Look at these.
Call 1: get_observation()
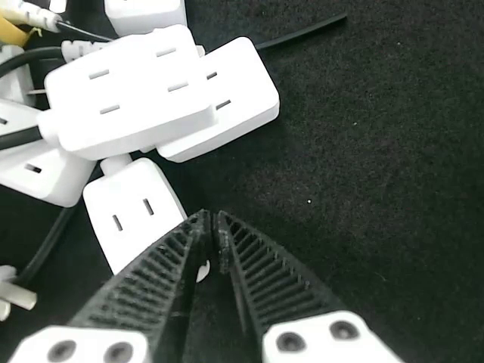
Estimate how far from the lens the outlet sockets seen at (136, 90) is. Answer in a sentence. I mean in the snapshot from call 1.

From the look of it, the outlet sockets seen at (136, 90) are 0.114 metres from the camera.

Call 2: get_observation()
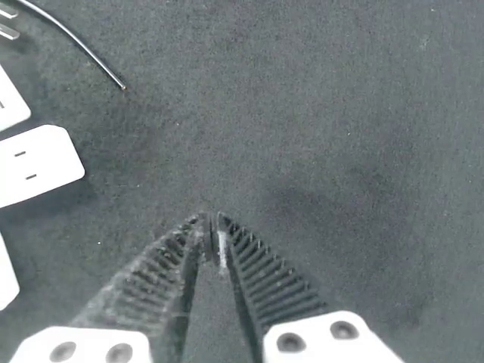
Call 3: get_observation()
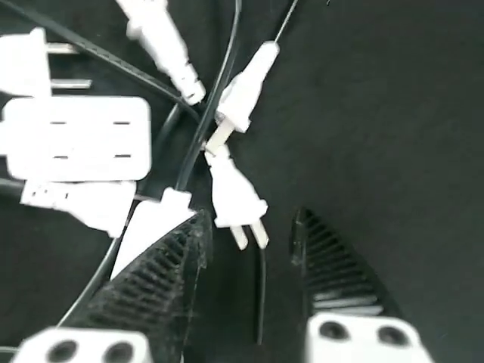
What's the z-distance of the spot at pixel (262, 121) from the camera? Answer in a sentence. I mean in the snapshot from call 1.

In camera coordinates, the spot at pixel (262, 121) has a depth of 0.135 metres.

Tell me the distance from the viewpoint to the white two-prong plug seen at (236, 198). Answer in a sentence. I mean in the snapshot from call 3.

The white two-prong plug seen at (236, 198) appears at a camera distance of 0.160 metres.

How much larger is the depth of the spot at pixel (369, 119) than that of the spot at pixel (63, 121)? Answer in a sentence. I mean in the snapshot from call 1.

Taking the spot at pixel (63, 121) as the reference, the spot at pixel (369, 119) is farther away by 0.034 metres.

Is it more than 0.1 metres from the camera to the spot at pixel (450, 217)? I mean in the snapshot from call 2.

Yep.

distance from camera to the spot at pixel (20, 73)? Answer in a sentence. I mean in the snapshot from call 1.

The spot at pixel (20, 73) is at a depth of 0.138 metres.

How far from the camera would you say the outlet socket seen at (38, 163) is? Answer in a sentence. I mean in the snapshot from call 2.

The camera's distance to the outlet socket seen at (38, 163) comes out to 0.169 metres.

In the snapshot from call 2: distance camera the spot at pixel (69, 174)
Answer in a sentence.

The spot at pixel (69, 174) sits 0.174 metres from the camera.

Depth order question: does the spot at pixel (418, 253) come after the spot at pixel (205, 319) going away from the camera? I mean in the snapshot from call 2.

Yep.

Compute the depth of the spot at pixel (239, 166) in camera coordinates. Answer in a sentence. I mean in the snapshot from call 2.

The spot at pixel (239, 166) is at a depth of 0.213 metres.

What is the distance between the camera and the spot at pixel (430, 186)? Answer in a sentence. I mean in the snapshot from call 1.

The estimated depth of the spot at pixel (430, 186) from the camera is 0.140 metres.

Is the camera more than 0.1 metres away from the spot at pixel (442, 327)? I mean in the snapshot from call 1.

Yep.

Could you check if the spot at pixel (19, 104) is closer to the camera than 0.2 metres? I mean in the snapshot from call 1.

Yep.

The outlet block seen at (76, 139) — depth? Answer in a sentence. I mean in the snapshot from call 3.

The camera is separated from the outlet block seen at (76, 139) by 0.131 metres.

